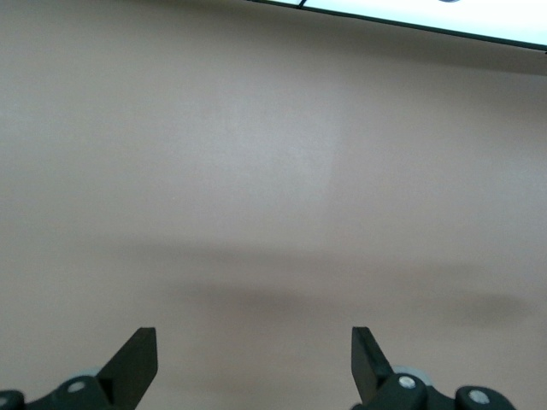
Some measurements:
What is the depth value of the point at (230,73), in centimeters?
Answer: It's about 56.3 centimeters away.
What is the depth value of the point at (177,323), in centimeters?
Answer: It's about 59.8 centimeters away.
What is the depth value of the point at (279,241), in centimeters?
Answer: It's about 59.4 centimeters away.
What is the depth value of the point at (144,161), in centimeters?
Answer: It's about 57.0 centimeters away.
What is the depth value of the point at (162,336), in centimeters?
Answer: It's about 59.9 centimeters away.
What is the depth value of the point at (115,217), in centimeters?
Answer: It's about 57.6 centimeters away.
